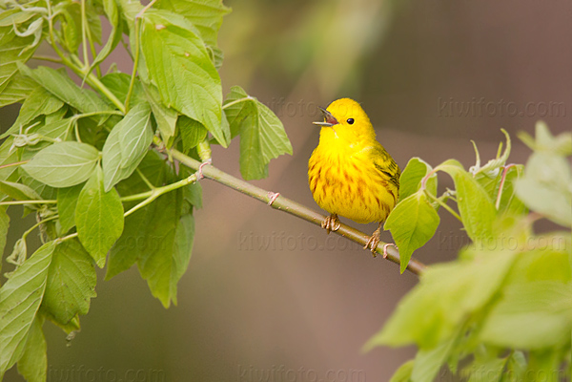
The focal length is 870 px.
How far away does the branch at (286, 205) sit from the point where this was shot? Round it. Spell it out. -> sixty centimetres
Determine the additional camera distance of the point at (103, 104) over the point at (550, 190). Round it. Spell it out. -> twenty-two centimetres
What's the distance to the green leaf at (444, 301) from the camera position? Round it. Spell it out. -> forty-one centimetres
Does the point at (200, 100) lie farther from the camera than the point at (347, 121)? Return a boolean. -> false
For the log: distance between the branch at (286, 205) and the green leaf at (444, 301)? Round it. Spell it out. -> twenty-one centimetres
